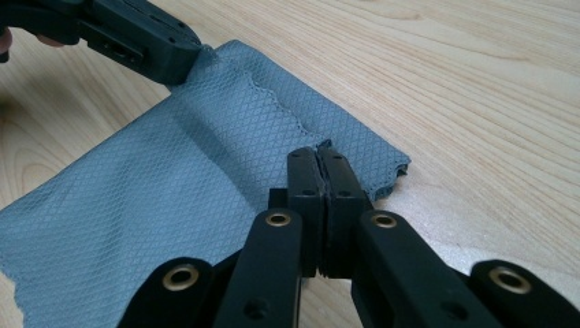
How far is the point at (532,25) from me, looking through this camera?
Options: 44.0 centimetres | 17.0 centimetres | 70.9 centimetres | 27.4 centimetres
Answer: 17.0 centimetres
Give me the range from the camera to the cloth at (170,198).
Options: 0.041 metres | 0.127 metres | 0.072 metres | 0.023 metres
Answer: 0.127 metres
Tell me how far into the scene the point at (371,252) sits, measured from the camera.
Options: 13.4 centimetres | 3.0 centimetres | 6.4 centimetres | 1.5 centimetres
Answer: 6.4 centimetres
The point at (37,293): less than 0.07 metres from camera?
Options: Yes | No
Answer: No
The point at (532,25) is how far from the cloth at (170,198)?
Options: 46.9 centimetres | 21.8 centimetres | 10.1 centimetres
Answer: 21.8 centimetres
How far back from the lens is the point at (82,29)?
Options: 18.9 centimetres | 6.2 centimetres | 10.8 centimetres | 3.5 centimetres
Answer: 10.8 centimetres
